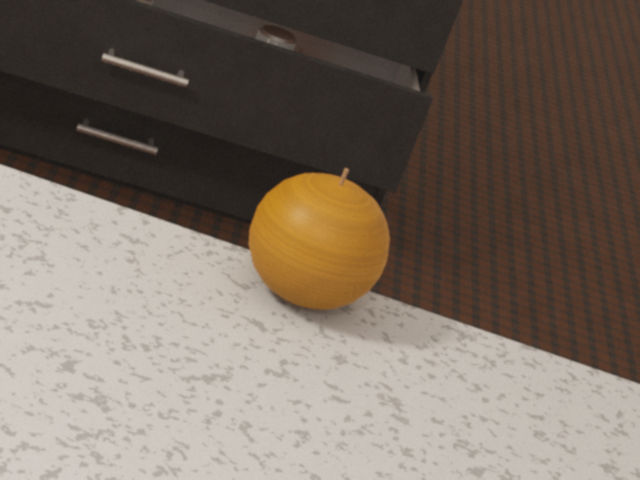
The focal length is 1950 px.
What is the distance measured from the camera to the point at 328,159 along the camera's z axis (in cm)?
259.3

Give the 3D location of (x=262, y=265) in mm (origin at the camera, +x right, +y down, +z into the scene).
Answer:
(-32, 14, 1096)

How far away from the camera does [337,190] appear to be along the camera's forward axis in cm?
109.4

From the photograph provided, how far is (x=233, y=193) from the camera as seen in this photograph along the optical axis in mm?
2753

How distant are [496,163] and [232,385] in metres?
2.368

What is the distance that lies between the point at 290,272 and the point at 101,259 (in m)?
0.106

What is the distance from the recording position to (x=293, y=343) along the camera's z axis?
1077mm

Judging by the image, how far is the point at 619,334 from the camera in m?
2.886

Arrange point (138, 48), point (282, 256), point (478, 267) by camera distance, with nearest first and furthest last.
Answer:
1. point (282, 256)
2. point (138, 48)
3. point (478, 267)

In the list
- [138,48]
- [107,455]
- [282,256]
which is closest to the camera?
[107,455]

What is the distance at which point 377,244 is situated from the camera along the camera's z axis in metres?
1.094

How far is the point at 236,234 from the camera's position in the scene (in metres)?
2.743

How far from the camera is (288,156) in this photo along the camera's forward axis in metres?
2.590

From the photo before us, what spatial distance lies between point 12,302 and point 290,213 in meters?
0.167

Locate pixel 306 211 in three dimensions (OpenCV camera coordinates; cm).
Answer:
(-0.7, -1.6, 108.1)

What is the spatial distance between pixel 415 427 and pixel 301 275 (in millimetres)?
110

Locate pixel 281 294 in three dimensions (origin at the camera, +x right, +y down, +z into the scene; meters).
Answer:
(-0.022, 0.031, 1.102)

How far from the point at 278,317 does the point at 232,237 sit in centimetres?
163.6

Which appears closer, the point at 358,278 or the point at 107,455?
the point at 107,455

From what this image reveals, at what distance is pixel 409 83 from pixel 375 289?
293mm

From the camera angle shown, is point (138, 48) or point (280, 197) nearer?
point (280, 197)

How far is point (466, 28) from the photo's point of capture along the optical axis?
3979mm
